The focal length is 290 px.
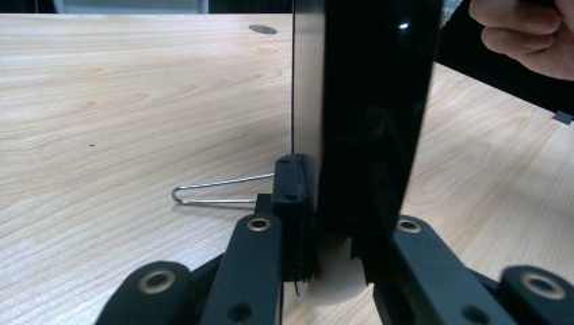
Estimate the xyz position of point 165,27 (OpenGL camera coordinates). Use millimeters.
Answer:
(-172, 191, -412)

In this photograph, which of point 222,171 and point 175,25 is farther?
point 175,25

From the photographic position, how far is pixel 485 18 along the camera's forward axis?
0.20m

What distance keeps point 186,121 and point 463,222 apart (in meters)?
0.23

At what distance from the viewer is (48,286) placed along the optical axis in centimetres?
13.0

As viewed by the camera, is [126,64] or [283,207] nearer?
[283,207]

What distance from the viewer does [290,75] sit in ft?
1.20

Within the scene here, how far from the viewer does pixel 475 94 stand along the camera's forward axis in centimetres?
44.9

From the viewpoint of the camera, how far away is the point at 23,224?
149 mm

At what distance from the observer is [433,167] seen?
266 mm

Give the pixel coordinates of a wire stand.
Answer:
[224, 201]

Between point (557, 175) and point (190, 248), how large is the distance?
359 millimetres

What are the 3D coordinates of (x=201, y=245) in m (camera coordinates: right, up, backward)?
(-0.047, -0.045, -0.160)

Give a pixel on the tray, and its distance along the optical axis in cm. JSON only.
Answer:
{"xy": [366, 100], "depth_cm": 5.0}

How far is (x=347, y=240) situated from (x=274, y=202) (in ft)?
0.08

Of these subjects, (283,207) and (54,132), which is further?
(54,132)

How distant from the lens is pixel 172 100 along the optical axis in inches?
10.50

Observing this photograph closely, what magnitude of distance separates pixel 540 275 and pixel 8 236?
0.21 m

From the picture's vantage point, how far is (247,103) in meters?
0.29
